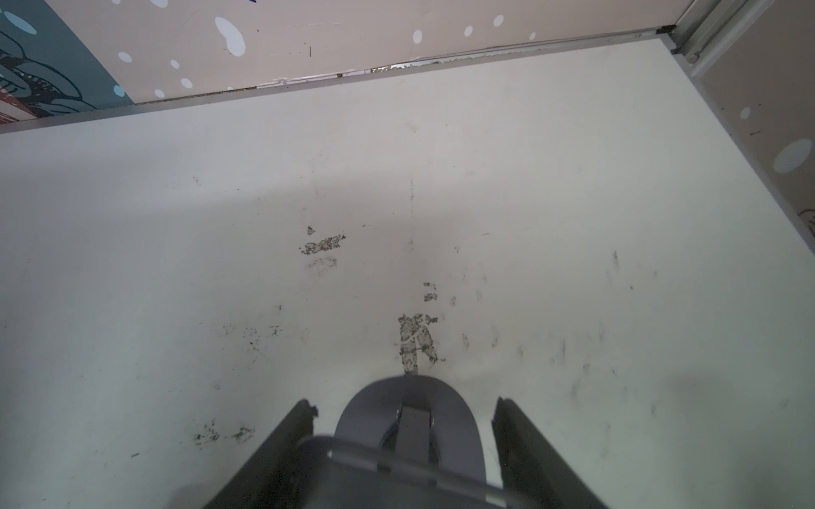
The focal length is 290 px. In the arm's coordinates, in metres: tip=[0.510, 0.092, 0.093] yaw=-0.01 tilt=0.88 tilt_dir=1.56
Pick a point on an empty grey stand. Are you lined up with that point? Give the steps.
Empty grey stand: pixel (410, 397)
Spot straight below the gripper: (405, 403)
Gap right in the image ≈ 0.003 m
Gap up in the image ≈ 0.003 m
Image right, in the arm's axes = (cos(yaw), sin(yaw)) = (cos(-0.01), sin(-0.01)) = (1.000, -0.010)
Image up, in the arm's axes = (-sin(yaw), cos(yaw)) = (0.010, 1.000)
Move = gap right × image right + gap up × image up = 0.003 × (1.000, -0.010) + 0.003 × (0.010, 1.000) = (0.003, 0.003) m
New position = tip + move = (0.510, 0.092) + (0.003, 0.003) = (0.513, 0.095) m
Distance to move = √(0.003² + 0.003²) = 0.004 m
Lined up (within 0.02 m)? 0.004 < 0.02, so yes
